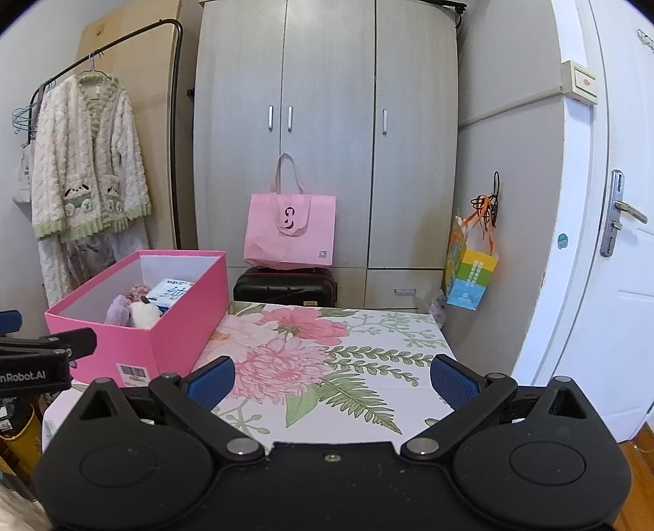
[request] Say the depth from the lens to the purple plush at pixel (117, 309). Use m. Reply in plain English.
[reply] Looking through the camera, the purple plush at pixel (117, 309) is about 0.346 meters away.
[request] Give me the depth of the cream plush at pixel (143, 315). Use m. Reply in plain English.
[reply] Seen from the camera, the cream plush at pixel (143, 315) lies at a depth of 0.389 meters.
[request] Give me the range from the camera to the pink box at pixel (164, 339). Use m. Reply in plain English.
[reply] As far as I can tell, the pink box at pixel (164, 339) is 0.310 meters from the camera.
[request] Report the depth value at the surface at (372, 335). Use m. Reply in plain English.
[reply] The surface at (372, 335) is at a depth of 0.502 meters.
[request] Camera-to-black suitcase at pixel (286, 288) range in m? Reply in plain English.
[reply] The z-distance from the camera to the black suitcase at pixel (286, 288) is 1.016 meters.
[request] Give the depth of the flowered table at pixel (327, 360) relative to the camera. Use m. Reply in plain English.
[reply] The z-distance from the camera to the flowered table at pixel (327, 360) is 0.436 meters.
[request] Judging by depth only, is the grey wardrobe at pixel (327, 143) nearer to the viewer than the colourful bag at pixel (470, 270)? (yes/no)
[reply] no
